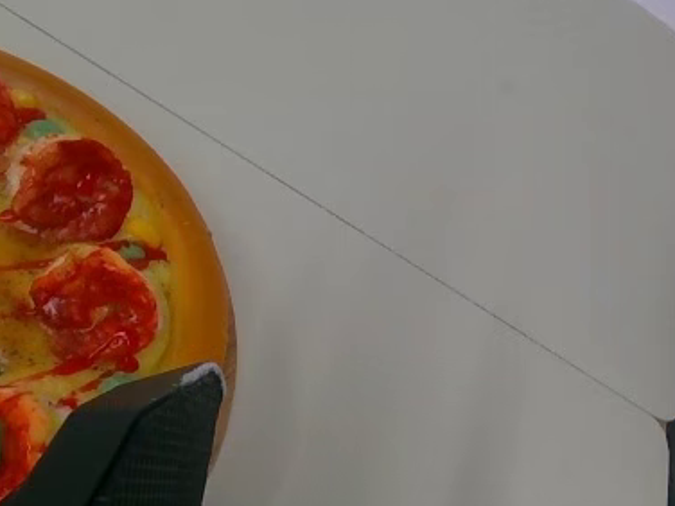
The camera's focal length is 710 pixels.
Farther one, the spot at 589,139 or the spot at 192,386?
spot at 589,139
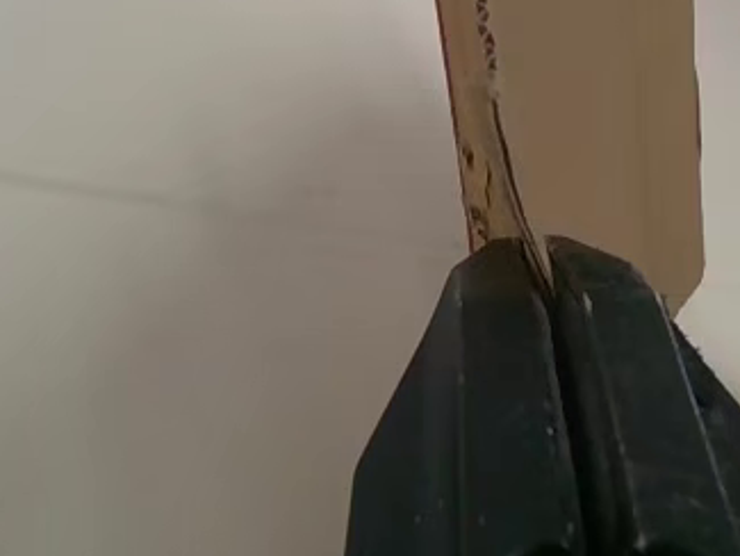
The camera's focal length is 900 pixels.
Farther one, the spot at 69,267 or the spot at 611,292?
spot at 69,267
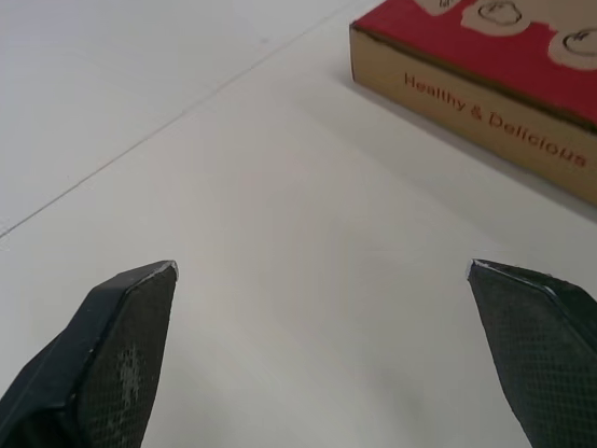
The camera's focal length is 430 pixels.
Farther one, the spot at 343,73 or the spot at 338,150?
spot at 343,73
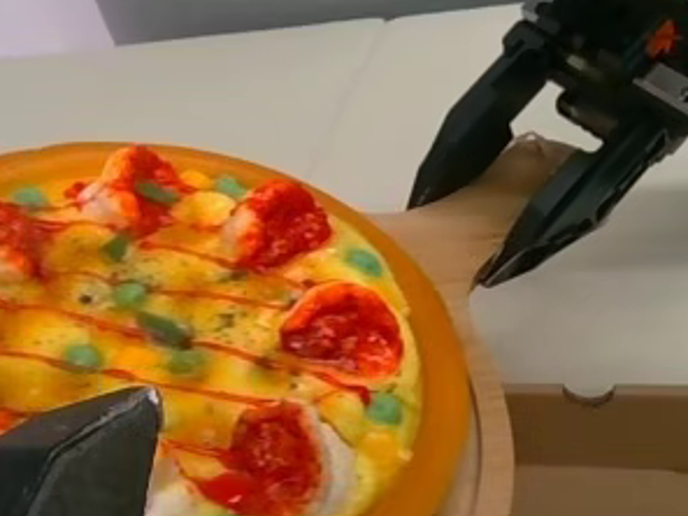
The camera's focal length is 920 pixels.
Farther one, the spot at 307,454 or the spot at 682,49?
spot at 682,49
